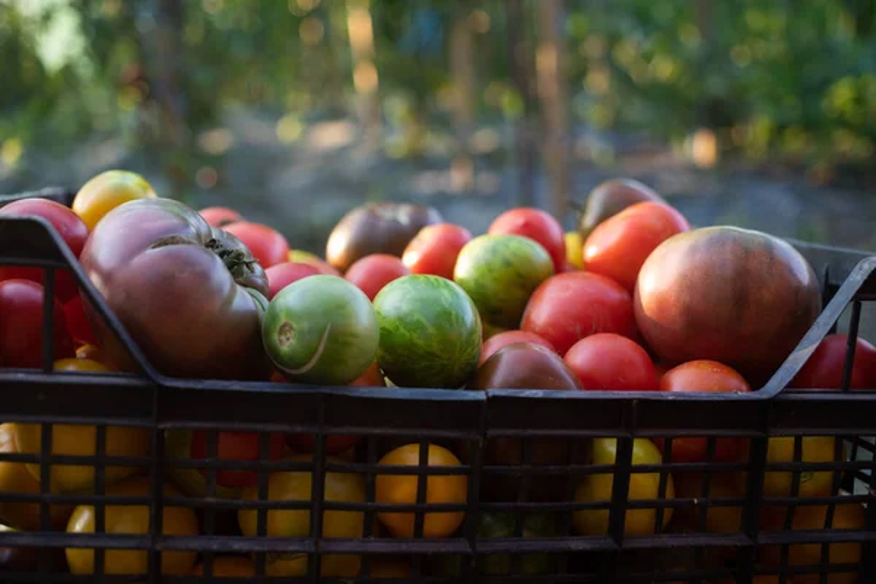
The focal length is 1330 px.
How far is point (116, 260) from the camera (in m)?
0.66
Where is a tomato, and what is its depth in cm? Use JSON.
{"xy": [178, 292], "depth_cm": 65.0}
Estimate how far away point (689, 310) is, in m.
0.78
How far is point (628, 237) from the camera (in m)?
0.90
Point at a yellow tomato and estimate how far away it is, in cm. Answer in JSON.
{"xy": [82, 444], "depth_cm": 64.0}
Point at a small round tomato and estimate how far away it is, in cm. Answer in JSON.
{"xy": [132, 527], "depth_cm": 63.9}
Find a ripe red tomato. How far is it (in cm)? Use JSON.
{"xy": [578, 310], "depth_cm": 83.1}
